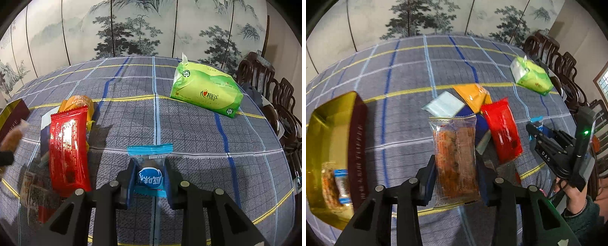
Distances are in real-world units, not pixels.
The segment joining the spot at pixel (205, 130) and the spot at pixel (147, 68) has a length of 26.8 cm.
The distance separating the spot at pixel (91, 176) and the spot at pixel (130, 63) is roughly 36.9 cm.
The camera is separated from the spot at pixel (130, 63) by 35.1 cm.
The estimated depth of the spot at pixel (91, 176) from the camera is 11.4 cm.
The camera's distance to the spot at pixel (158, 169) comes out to 10.1 cm.
